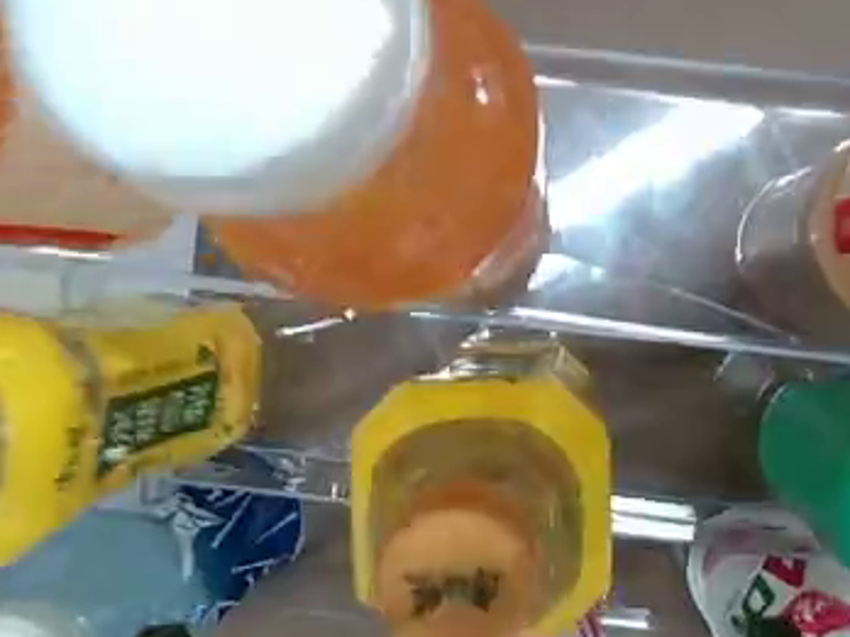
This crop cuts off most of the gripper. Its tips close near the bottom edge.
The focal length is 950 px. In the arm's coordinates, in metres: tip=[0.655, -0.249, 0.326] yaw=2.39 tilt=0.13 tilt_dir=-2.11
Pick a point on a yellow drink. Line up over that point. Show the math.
Yellow drink: pixel (472, 523)
Where the gripper would land: (482, 614)
Offset right in the image ≈ -0.002 m
Offset up in the image ≈ 0.015 m
Image right, in the arm's axes = (cos(yaw), sin(yaw)) = (cos(2.39), sin(2.39)) = (-0.731, 0.683)
Image up, in the arm's axes = (-sin(yaw), cos(yaw)) = (-0.683, -0.731)
Move = offset right × image right + offset up × image up = -0.002 × (-0.731, 0.683) + 0.015 × (-0.683, -0.731) = (-0.009, -0.012) m
Goal = tip + move = (0.655, -0.249) + (-0.009, -0.012) = (0.646, -0.261) m
Length of the move = √((-0.009)² + (-0.012)²) = 0.015 m
Lined up before moving (within 0.02 m)? 0.015 < 0.02, so yes
